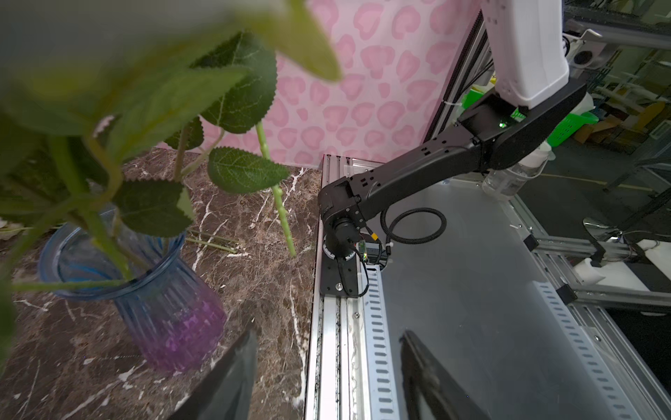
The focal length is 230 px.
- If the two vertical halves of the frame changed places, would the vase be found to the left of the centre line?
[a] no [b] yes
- [a] no
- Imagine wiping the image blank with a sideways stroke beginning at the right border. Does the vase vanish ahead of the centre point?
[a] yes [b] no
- [b] no
